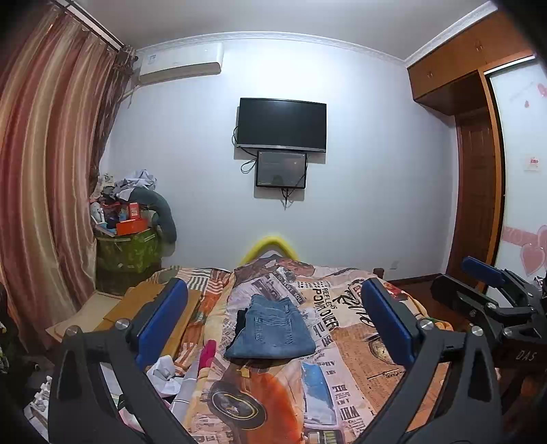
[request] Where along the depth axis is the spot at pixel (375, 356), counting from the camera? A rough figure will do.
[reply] 0.4 meters
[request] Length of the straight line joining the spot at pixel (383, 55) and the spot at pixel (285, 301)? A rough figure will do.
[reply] 2.5 meters
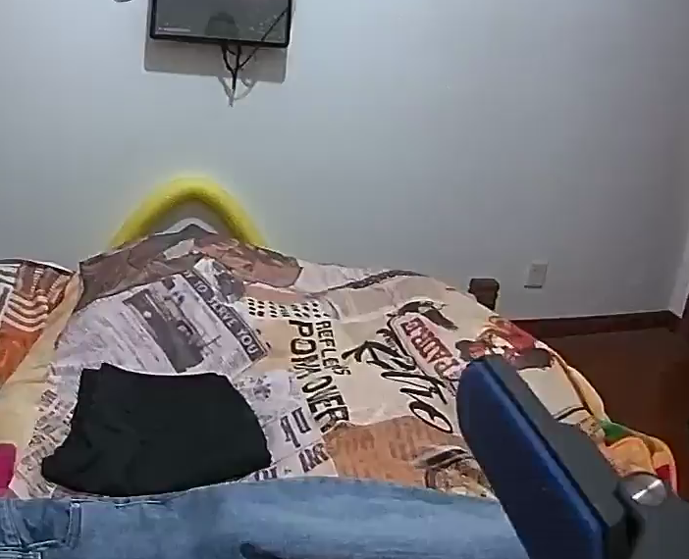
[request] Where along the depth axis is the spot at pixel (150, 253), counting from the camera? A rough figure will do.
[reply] 1.0 meters
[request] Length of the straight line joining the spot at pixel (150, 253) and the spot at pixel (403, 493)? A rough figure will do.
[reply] 0.7 meters
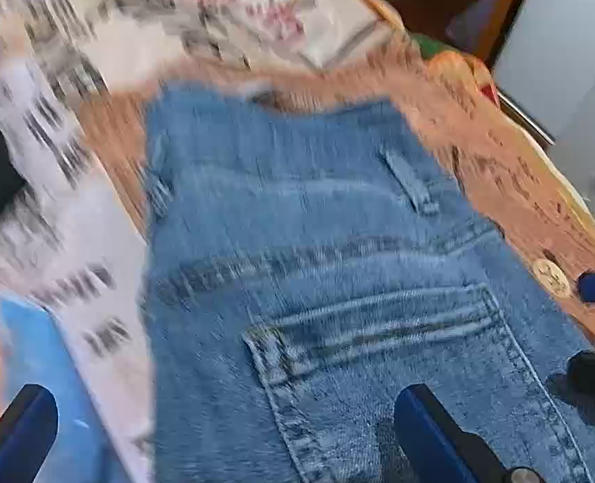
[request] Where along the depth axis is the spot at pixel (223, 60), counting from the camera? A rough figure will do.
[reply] 0.4 meters
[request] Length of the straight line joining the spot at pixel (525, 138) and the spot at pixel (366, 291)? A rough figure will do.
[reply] 0.4 meters
